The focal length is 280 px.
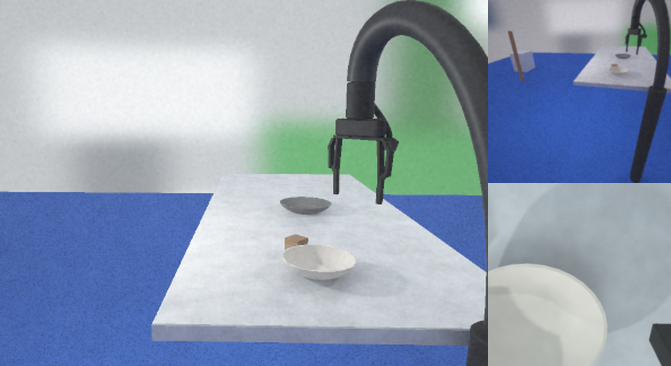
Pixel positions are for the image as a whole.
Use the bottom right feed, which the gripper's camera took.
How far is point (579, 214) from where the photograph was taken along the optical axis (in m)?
0.25

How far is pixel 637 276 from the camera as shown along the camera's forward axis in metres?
0.29

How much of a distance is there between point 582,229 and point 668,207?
0.08 meters

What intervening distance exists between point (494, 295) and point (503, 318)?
0.03 meters

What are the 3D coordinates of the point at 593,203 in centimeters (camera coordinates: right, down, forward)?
(1.2, -6.3, 24.7)

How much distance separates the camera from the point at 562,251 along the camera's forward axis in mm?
264

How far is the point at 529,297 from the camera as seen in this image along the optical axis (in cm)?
27.9

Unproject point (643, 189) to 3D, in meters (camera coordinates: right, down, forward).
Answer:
(0.054, -0.073, 0.247)

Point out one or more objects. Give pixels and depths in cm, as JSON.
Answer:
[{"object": "bowl", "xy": [528, 327], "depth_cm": 29.5}]

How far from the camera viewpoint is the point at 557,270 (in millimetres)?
234

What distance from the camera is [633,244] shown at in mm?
270

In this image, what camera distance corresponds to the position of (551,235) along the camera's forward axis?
25.5 cm

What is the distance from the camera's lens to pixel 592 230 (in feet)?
0.85
